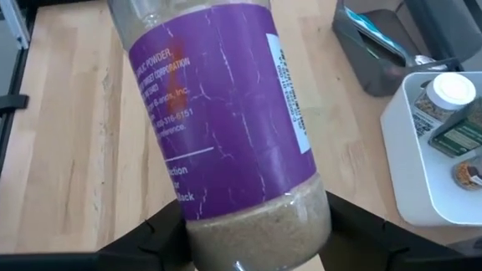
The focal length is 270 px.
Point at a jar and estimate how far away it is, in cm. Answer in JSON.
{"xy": [202, 44], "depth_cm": 6.7}
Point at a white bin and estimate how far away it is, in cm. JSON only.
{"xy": [426, 200], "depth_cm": 30.0}
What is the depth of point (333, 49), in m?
0.474
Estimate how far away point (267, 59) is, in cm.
7.2
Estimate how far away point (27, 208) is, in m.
0.392
